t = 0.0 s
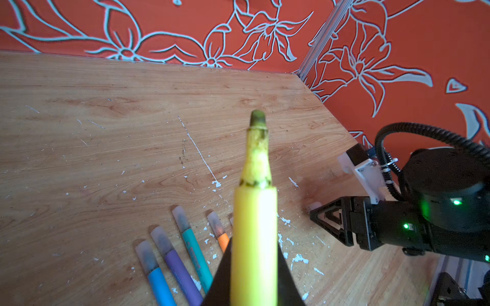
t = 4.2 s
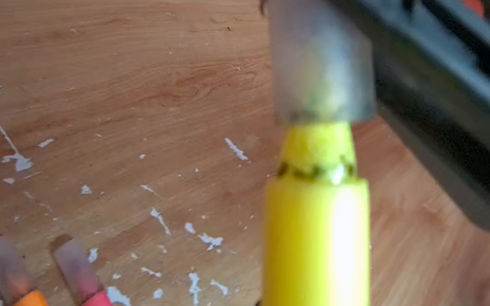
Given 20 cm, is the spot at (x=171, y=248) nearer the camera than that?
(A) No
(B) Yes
A
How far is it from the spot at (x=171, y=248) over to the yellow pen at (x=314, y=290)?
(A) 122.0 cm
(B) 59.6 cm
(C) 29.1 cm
C
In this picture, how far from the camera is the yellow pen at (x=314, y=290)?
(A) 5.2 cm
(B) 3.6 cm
A
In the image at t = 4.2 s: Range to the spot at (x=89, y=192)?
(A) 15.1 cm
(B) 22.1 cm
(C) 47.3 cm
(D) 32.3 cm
D
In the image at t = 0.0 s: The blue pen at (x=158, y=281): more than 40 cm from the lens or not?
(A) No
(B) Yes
A
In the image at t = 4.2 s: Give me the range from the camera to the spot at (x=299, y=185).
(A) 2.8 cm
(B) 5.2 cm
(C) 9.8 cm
B
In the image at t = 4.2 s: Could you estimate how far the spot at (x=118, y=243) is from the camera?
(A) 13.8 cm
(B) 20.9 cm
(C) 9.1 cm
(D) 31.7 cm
D
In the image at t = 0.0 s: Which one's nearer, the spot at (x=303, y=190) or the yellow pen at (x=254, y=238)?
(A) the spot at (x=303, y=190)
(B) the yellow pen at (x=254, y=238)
B
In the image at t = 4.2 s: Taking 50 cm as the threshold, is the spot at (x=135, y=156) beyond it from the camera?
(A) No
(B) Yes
A
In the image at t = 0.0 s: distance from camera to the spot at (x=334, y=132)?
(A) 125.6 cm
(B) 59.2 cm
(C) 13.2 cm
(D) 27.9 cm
B
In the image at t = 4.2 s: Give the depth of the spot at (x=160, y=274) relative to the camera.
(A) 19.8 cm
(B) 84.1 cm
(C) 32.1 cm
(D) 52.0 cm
C
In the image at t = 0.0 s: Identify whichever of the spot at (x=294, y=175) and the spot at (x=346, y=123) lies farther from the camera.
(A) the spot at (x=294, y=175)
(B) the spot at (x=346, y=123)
B
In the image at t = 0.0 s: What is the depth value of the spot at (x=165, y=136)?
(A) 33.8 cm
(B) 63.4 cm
A
